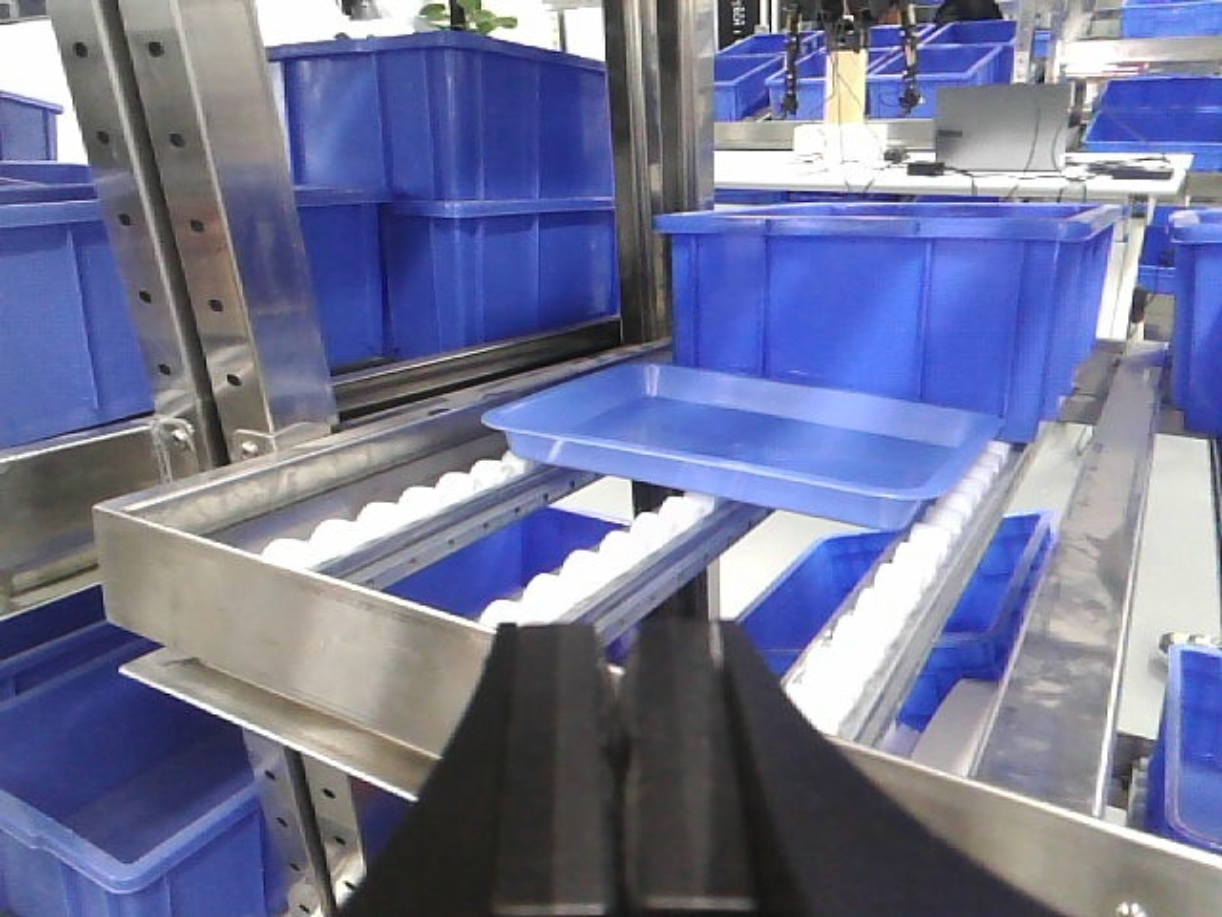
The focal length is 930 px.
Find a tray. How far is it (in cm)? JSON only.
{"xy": [755, 442], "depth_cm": 70.1}
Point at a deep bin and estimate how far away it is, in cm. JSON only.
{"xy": [879, 304], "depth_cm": 75.4}
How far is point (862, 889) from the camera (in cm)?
6.5
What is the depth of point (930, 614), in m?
0.486
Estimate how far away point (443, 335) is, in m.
0.951
